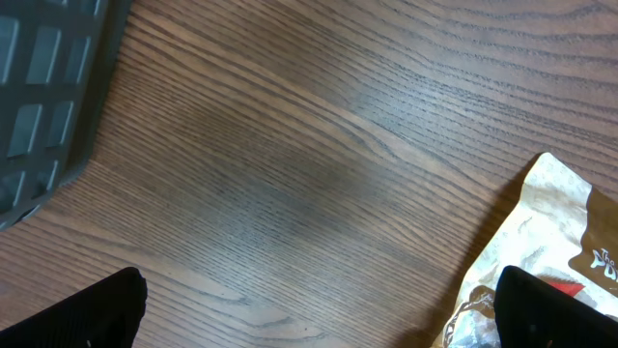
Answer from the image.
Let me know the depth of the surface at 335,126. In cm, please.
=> 20.7
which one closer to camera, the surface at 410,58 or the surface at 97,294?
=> surface at 97,294
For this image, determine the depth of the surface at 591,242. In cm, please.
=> 19.1
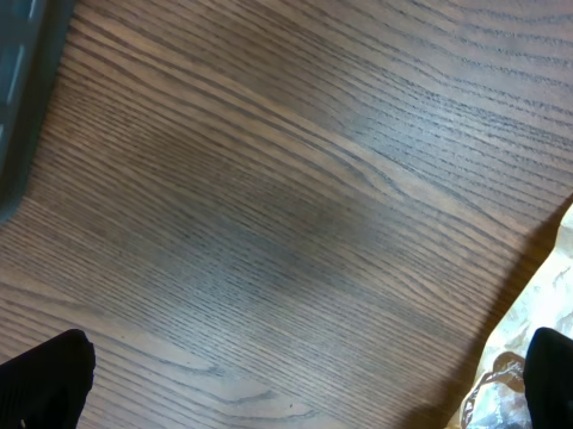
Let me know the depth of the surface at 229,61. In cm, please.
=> 19.8
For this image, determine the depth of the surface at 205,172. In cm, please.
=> 21.3
